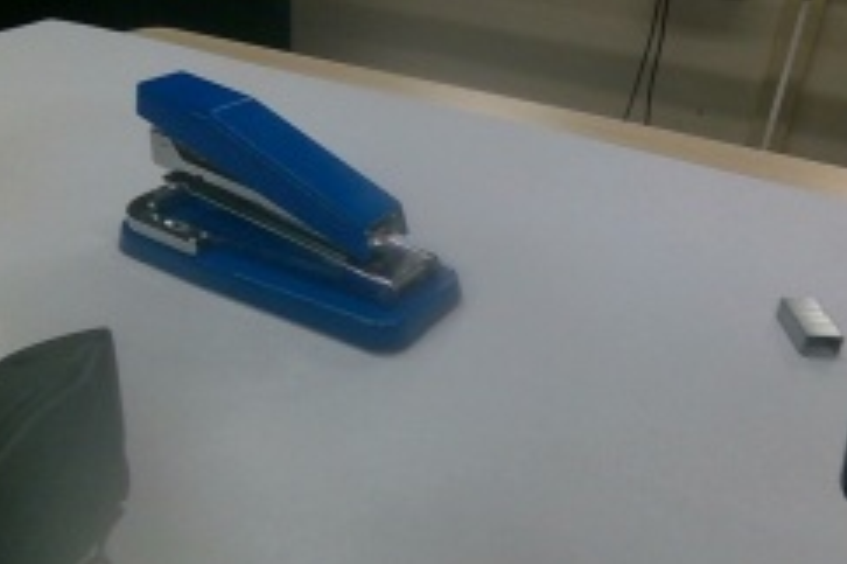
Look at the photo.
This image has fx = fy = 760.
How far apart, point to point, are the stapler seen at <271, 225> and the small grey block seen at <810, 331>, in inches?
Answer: 7.3 in
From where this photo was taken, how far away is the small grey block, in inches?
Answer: 9.9 in
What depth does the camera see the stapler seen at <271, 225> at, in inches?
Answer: 10.6 in
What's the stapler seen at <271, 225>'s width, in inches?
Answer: 2.3 in
